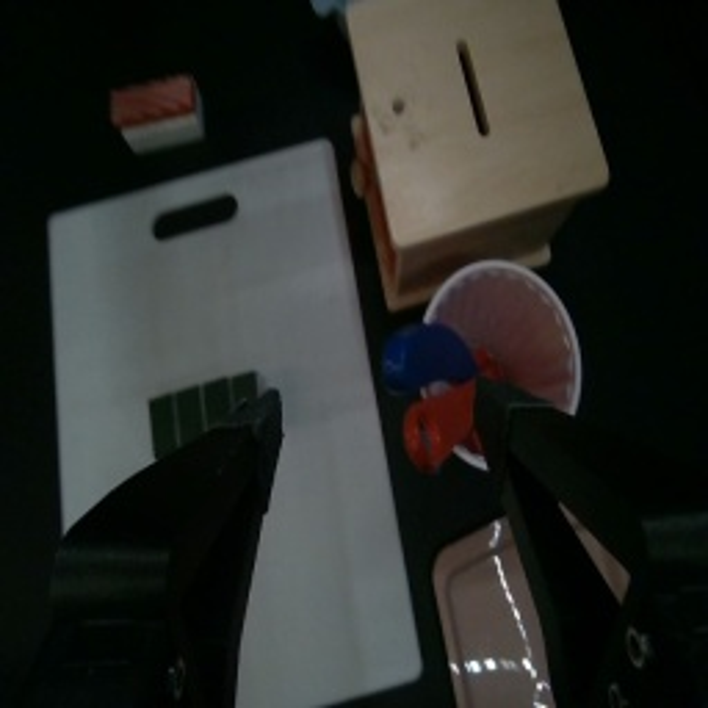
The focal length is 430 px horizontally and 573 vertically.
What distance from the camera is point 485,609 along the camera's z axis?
0.345 m

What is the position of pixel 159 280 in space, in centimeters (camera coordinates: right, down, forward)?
(-18.6, -5.2, 40.5)

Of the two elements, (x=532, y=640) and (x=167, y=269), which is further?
(x=167, y=269)

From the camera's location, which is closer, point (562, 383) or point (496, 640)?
point (562, 383)

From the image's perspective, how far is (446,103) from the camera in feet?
1.004

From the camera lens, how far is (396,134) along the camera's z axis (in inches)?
11.93

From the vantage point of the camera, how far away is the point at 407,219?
0.293m

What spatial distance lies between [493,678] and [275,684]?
17.2 centimetres

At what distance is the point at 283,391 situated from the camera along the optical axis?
0.384m

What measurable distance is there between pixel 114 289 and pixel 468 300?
32.2 centimetres

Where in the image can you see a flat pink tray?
(526,604)

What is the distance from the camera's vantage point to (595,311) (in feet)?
1.275

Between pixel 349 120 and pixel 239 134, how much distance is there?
11.1 centimetres

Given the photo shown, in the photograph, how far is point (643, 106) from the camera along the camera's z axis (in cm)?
42.6

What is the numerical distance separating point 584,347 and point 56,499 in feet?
1.554

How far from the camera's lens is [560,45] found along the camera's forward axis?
31.1 centimetres

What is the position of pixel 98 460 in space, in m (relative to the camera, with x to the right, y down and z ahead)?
(-0.227, 0.069, 0.376)

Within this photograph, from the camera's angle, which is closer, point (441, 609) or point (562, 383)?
point (562, 383)
